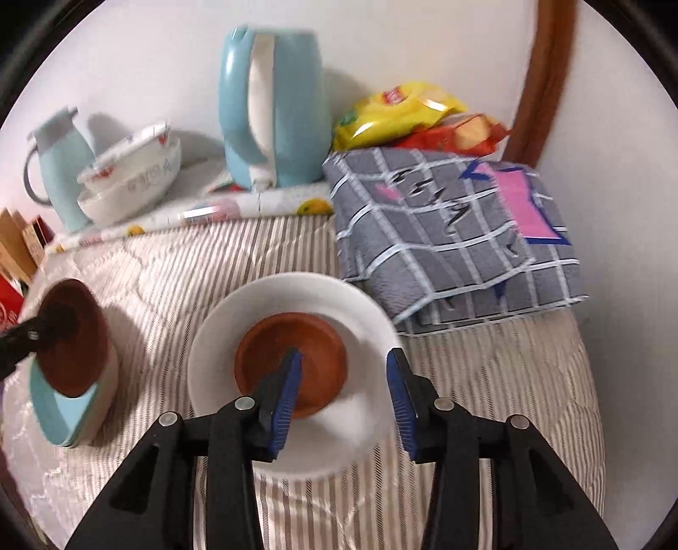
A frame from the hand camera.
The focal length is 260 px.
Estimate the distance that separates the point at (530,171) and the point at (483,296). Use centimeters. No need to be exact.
20 centimetres
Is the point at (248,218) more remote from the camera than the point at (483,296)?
Yes
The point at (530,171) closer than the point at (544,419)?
No
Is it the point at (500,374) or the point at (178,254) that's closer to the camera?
The point at (500,374)
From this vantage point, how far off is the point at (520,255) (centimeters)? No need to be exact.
21 centimetres
